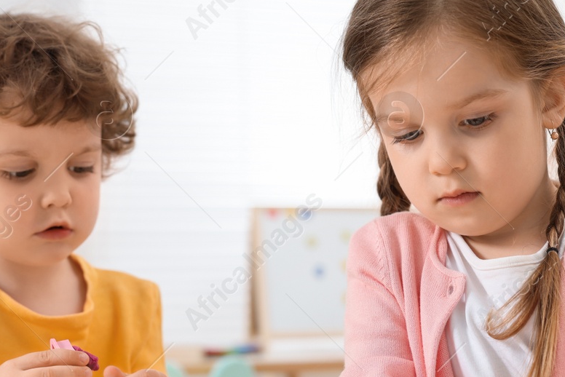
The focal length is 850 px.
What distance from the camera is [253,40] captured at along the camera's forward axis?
3450 mm

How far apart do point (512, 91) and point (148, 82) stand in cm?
249

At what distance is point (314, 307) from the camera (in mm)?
3196

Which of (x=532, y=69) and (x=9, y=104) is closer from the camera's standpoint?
(x=532, y=69)

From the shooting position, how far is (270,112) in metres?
3.43

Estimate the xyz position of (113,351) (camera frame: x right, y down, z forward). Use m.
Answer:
(-0.25, 0.24, 1.24)

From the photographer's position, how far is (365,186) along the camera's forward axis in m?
3.63

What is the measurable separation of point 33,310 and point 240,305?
212 centimetres

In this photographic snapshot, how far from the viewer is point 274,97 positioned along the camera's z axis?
3.44m

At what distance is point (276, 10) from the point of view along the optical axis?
349 centimetres

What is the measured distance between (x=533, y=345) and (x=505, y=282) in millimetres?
86

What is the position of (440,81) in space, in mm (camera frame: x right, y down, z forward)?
(166, -112, 919)

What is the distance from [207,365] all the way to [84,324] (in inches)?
65.1

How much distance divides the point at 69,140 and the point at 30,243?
0.15 metres

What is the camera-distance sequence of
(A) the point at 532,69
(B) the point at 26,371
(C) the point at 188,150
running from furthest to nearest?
(C) the point at 188,150, (A) the point at 532,69, (B) the point at 26,371

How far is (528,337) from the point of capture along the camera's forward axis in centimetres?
95

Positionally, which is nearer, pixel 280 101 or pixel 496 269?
pixel 496 269

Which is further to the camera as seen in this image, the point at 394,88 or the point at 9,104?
the point at 9,104

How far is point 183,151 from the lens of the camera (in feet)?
10.9

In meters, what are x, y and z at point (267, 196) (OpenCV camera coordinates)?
(-0.06, 0.03, 3.38)

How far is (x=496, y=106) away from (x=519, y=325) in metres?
0.24

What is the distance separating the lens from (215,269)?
10.8ft

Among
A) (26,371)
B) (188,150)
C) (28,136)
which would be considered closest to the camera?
(26,371)
